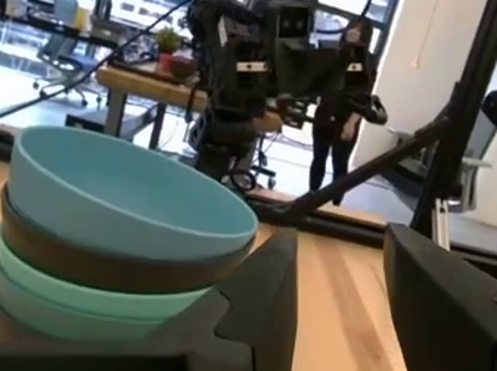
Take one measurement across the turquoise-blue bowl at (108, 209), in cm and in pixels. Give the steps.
True size ~ 12.7 cm
Edges: (10, 160), (245, 244)
Size in the image = sqrt((245 - 10)**2 + (244 - 160)**2) = 250 px
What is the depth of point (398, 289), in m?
0.094
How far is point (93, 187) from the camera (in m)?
0.325
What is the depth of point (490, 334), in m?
0.060
